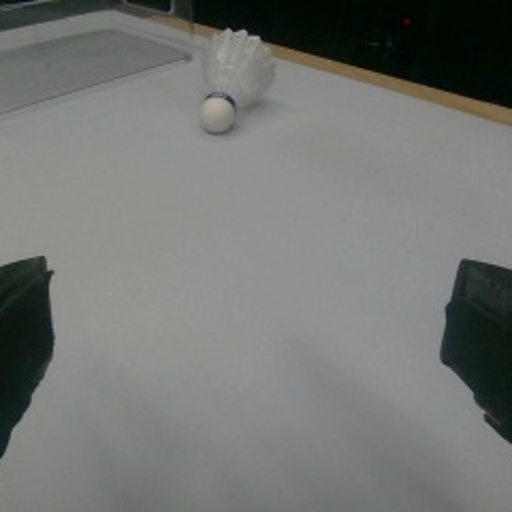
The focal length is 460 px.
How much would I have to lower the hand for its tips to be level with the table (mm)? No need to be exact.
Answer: 77 mm
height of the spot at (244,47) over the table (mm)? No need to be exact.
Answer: 47 mm
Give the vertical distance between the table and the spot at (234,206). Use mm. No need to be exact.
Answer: 0 mm
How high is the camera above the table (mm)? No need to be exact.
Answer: 157 mm
